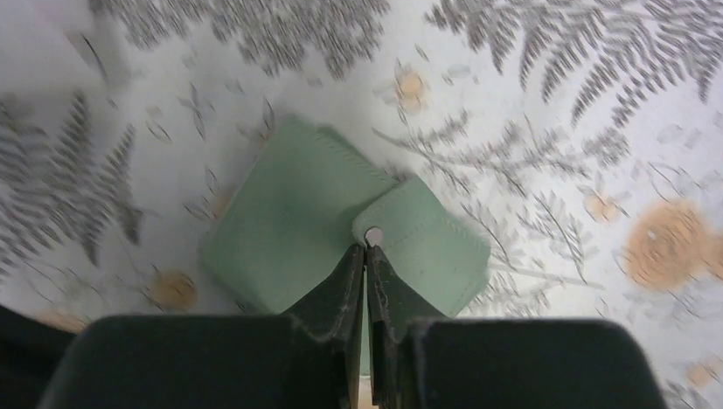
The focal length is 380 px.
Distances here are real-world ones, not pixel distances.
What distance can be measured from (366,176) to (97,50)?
0.116 metres

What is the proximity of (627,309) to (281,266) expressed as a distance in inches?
6.92

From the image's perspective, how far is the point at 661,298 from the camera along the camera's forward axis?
0.191 meters

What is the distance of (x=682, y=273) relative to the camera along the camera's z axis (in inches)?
7.49

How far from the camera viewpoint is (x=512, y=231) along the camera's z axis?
6.98 inches

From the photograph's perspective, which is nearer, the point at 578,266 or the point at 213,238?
the point at 213,238

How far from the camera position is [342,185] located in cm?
16.0

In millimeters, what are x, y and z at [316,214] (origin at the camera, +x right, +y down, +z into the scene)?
(-19, 4, 161)

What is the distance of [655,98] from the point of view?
17.4 cm

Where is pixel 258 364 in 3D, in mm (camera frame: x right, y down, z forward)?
(-8, 13, 31)

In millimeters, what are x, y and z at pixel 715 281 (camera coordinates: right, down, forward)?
(186, 41, 193)

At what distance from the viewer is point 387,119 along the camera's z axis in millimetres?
164

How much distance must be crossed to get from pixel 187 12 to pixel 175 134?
0.048m

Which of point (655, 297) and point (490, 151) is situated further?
point (655, 297)

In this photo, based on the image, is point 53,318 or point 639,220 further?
point 639,220

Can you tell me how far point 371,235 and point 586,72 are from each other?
0.403ft

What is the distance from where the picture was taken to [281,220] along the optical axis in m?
0.162

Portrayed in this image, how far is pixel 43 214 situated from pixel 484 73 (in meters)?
0.194

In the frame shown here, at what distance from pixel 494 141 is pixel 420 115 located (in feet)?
0.118

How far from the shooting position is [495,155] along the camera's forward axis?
6.72 inches

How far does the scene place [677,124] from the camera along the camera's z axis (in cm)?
17.8
